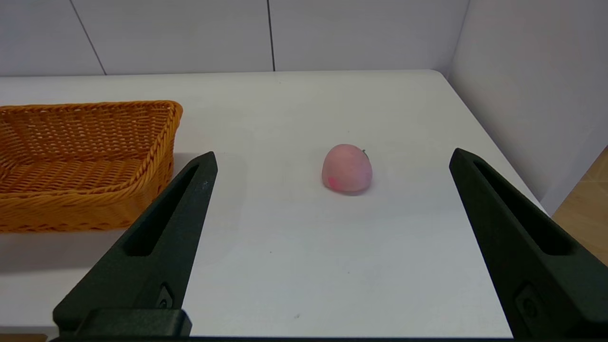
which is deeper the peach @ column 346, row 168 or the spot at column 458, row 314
the peach @ column 346, row 168

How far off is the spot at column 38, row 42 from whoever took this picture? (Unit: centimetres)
70.9 cm

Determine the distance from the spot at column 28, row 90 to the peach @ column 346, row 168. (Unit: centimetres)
80.3 cm

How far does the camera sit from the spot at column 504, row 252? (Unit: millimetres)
88 mm

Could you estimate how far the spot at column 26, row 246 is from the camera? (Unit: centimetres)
36.5 cm

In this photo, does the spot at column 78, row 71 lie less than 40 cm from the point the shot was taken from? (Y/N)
N

